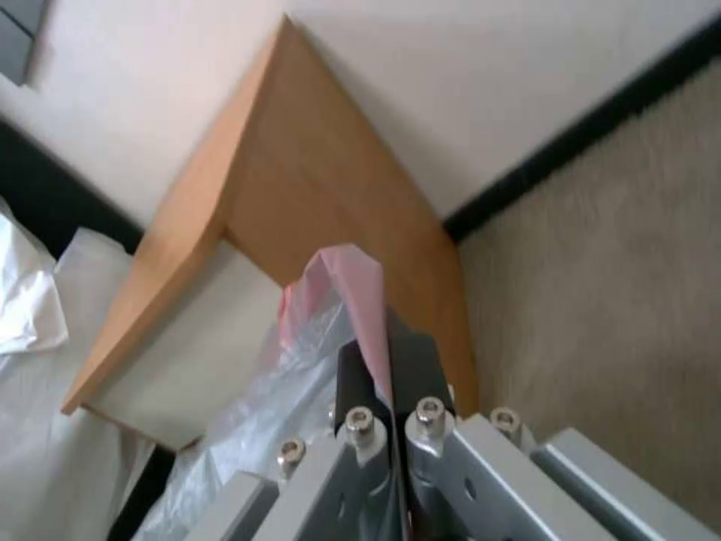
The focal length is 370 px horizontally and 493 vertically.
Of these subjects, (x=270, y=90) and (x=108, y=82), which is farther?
(x=108, y=82)

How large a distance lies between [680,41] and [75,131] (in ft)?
3.085

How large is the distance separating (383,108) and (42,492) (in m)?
0.622

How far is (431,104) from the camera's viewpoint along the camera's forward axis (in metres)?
0.555

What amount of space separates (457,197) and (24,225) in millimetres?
765

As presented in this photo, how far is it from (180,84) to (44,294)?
321 millimetres

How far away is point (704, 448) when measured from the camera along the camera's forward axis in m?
0.364

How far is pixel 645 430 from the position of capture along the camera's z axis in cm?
40.0

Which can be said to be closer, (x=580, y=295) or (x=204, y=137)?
(x=580, y=295)

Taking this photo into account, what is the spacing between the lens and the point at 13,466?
18.55 inches

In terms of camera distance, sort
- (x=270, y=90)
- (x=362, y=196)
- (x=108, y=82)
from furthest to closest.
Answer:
1. (x=108, y=82)
2. (x=362, y=196)
3. (x=270, y=90)

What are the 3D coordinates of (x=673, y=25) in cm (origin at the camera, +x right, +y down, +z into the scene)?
(41.4, -25.1, 47.0)

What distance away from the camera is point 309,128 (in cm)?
43.2

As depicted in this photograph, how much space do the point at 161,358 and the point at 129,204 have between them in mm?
426

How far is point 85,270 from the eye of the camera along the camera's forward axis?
2.080 feet

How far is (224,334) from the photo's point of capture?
375mm

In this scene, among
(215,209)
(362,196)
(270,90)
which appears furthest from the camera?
(362,196)

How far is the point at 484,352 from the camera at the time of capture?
1.887 ft

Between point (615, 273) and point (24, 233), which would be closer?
point (615, 273)

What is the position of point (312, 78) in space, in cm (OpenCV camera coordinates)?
(-6.4, -19.8, 47.9)

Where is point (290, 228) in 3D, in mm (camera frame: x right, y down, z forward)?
(-67, -35, 348)

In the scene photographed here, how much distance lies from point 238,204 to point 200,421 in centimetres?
29.4

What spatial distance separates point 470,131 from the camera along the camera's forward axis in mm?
579
